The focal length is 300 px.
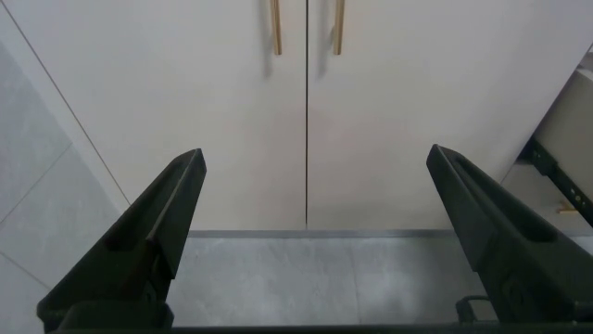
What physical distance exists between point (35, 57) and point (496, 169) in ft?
2.528

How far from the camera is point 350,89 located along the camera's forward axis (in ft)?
1.468

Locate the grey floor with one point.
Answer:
(305, 278)

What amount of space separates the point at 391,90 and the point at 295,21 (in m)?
0.175

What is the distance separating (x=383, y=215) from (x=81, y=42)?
1.995 feet

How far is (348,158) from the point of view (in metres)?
0.542

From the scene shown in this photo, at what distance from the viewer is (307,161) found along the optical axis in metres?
0.547

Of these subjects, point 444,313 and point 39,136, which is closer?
point 39,136

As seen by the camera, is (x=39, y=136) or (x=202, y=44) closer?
(x=202, y=44)

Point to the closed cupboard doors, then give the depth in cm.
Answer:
(300, 93), 45.1 cm

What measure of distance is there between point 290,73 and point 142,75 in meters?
0.211

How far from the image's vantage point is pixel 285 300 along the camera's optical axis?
683 millimetres

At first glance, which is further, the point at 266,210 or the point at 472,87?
the point at 266,210

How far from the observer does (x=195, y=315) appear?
0.661 metres

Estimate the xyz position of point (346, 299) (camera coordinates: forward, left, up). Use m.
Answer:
(0.683, -0.120, -0.292)

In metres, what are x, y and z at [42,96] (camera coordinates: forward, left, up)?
(0.448, 0.377, 0.113)

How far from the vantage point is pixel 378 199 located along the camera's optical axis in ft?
2.042

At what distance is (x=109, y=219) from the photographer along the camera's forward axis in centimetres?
62.2

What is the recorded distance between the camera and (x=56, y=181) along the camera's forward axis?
19.38 inches
